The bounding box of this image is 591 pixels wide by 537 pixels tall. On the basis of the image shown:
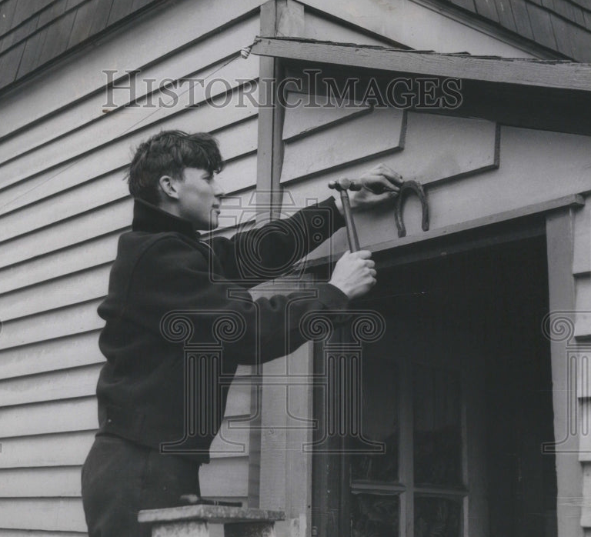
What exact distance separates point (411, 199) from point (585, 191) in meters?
0.54

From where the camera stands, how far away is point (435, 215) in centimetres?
272

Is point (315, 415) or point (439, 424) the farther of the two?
point (439, 424)

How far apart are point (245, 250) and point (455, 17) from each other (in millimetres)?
1277

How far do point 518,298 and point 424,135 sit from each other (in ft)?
2.95

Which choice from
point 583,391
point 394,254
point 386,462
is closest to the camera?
point 583,391

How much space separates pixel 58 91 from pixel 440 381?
1.85 m

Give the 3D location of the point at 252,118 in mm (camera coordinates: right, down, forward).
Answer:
(-139, -479, 3142)

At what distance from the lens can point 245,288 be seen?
9.46ft

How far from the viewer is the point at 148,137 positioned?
3.34m

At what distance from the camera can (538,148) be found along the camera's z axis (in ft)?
8.26

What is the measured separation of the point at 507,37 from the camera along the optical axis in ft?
12.3

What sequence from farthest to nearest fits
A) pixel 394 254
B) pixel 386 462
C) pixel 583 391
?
pixel 386 462
pixel 394 254
pixel 583 391

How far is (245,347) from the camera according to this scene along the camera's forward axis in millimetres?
2695

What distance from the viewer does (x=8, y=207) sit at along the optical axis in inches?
153

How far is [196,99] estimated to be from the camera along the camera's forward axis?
10.7ft

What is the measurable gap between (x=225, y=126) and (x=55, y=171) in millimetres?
867

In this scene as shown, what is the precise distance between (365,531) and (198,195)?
1.26 meters

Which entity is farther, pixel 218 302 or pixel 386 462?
pixel 386 462

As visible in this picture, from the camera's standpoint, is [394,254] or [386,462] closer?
[394,254]

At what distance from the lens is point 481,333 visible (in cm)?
382

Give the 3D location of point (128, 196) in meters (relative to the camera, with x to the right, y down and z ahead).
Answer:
(-0.57, -0.25, 3.34)

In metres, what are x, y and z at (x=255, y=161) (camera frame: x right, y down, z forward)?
(-0.13, -0.34, 3.10)
